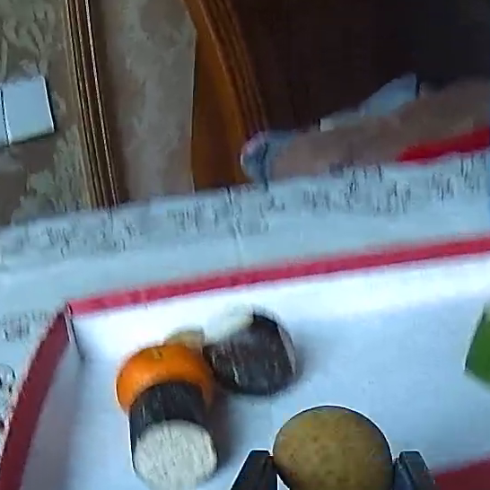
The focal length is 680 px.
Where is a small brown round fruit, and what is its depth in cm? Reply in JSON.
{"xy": [332, 456], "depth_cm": 14.3}
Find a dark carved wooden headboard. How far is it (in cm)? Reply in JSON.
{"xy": [297, 39], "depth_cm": 138.2}
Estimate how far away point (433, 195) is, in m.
0.614
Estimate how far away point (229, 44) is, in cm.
120.2
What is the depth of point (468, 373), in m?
0.315
